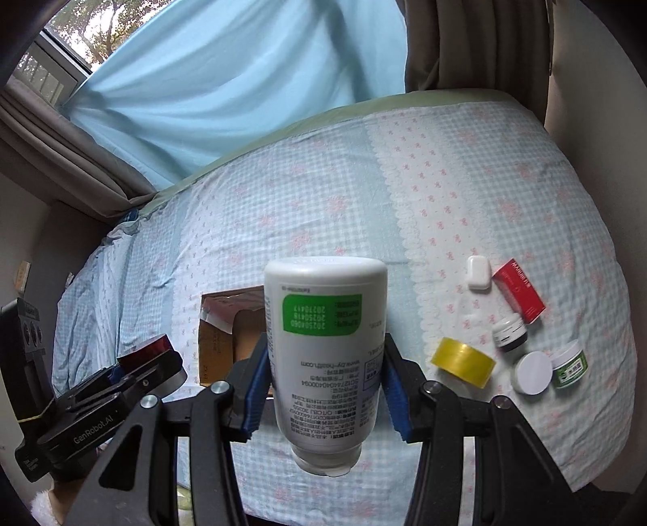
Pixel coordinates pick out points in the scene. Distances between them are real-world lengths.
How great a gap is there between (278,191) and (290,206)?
6.8cm

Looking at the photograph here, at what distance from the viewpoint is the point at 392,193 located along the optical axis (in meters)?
0.466

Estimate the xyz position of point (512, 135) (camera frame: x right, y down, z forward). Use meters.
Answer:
(0.455, -0.344, 0.396)

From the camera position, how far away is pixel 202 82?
60.6 cm

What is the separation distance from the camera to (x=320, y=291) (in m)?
0.077

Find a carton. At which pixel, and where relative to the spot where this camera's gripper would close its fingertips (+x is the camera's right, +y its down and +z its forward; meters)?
(521,289), offset (0.309, -0.017, 0.170)

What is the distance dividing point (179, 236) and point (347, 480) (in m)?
0.772

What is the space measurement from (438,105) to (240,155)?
0.597 m

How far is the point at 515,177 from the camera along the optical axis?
37.5cm

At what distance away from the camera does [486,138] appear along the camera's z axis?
42.0cm

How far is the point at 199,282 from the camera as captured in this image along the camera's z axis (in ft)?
1.908

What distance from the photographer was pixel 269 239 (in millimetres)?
538

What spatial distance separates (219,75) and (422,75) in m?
0.675

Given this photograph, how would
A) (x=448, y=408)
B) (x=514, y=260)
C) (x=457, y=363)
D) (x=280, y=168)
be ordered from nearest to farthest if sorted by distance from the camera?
(x=448, y=408)
(x=457, y=363)
(x=514, y=260)
(x=280, y=168)

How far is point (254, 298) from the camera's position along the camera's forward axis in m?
0.433

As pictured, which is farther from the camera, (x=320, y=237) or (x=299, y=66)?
(x=299, y=66)

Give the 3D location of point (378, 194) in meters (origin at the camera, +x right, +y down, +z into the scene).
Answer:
(0.110, -0.169, 0.478)

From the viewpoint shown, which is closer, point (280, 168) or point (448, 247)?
point (448, 247)

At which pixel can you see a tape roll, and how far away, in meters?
(463, 362), 0.268 meters
